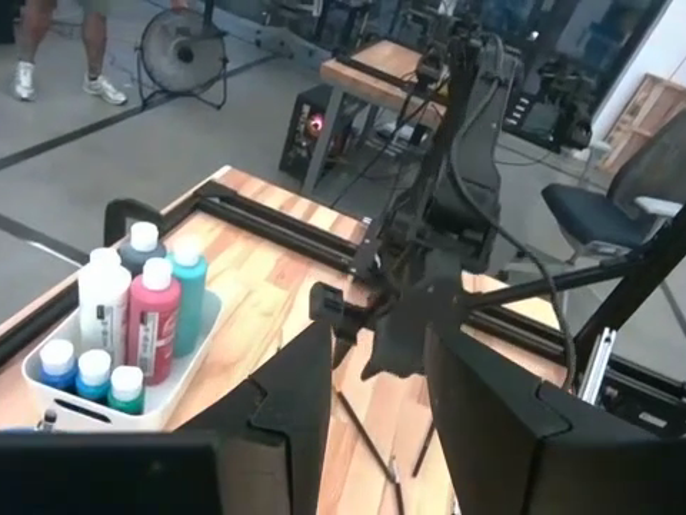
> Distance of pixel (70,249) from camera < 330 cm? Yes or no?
Yes
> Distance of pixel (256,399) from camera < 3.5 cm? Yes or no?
No
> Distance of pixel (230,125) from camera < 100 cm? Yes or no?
No
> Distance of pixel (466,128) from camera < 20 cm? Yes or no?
No
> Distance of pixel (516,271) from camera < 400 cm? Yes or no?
Yes
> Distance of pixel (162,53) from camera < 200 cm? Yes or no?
No
